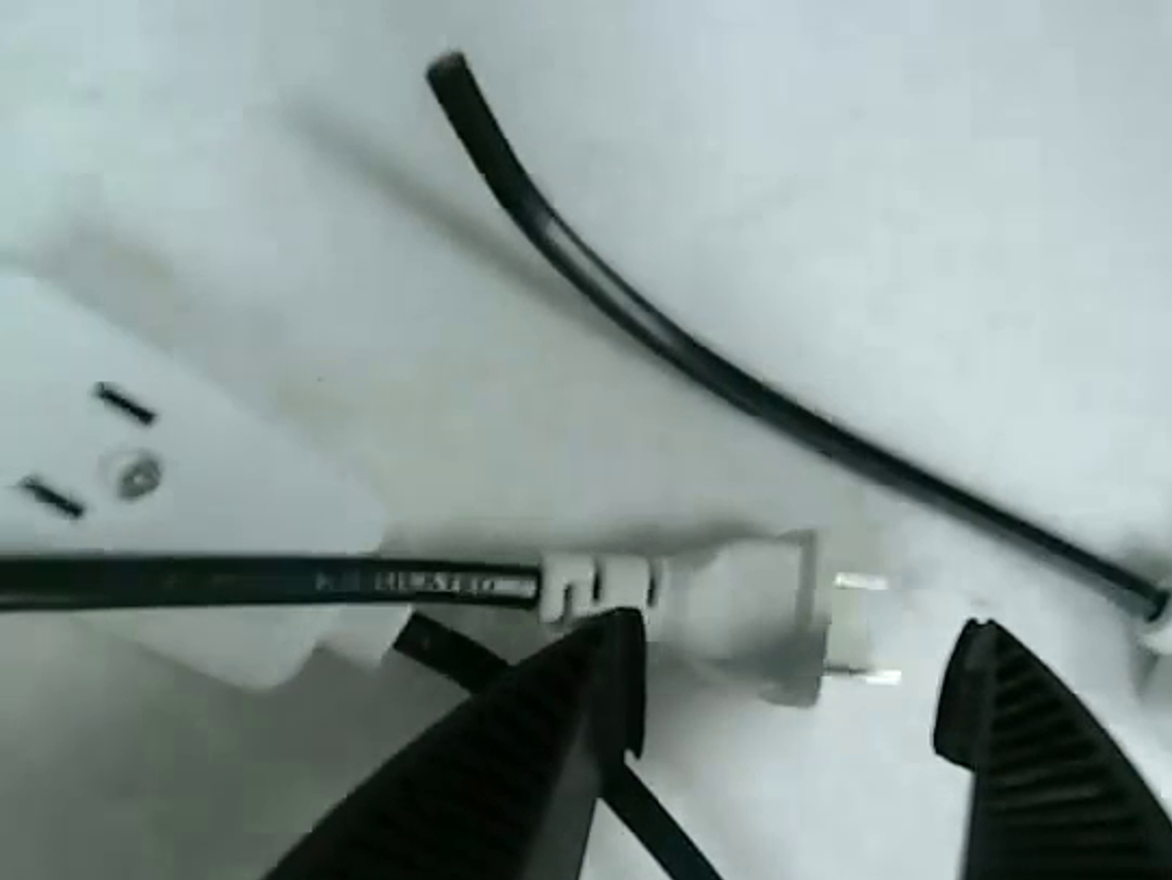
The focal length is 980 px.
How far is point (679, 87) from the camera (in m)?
0.16
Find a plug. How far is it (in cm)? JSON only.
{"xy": [744, 607], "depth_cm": 14.0}
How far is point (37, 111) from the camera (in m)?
0.13
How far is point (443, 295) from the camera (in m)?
0.14
